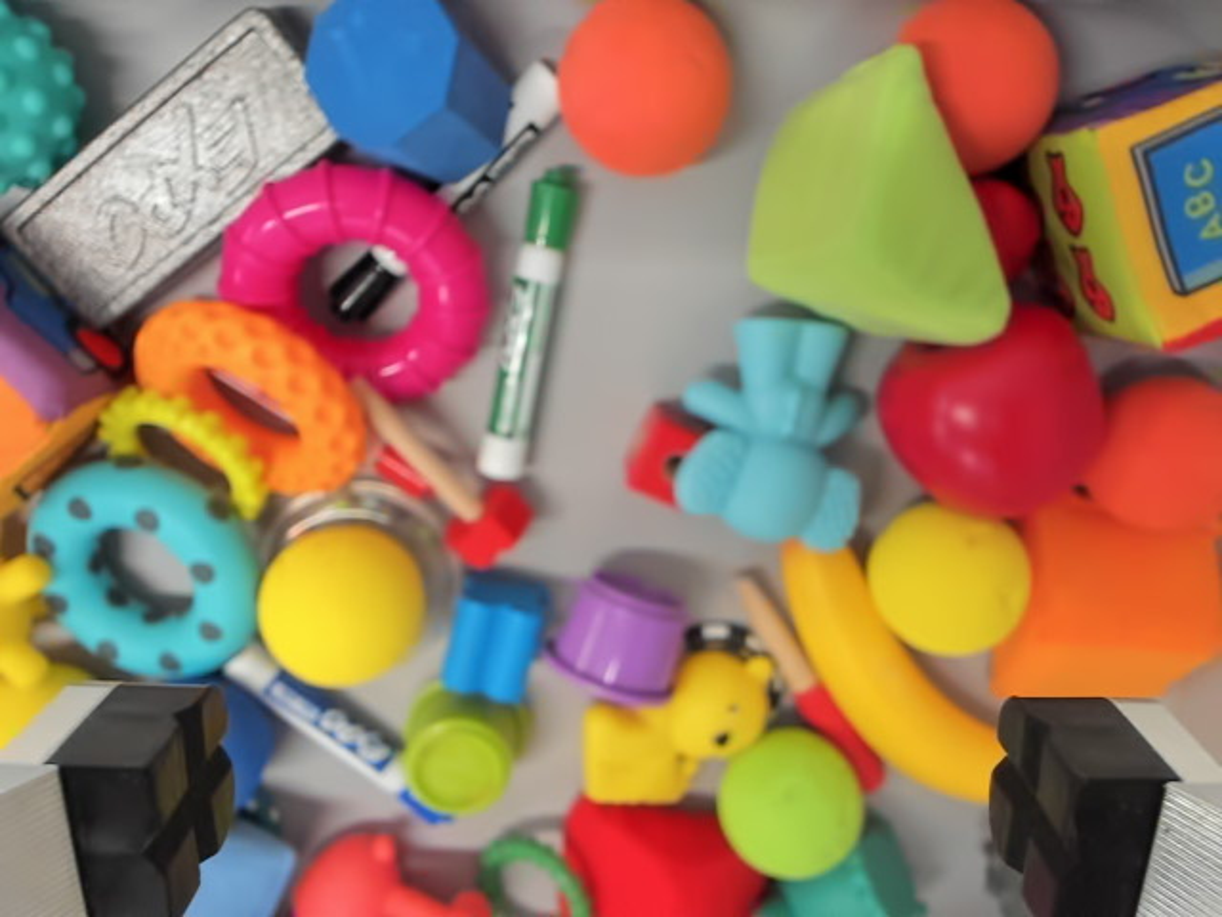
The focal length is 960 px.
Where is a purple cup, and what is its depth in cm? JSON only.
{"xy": [621, 635], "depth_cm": 38.6}
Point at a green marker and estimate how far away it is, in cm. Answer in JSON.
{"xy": [524, 327], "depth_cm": 37.7}
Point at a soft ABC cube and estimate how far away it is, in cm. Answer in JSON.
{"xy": [1146, 201], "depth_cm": 32.1}
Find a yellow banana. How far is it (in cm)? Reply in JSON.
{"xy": [869, 669], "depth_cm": 40.1}
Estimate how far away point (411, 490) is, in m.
0.395
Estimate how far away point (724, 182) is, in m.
0.376
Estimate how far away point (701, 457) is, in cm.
36.8
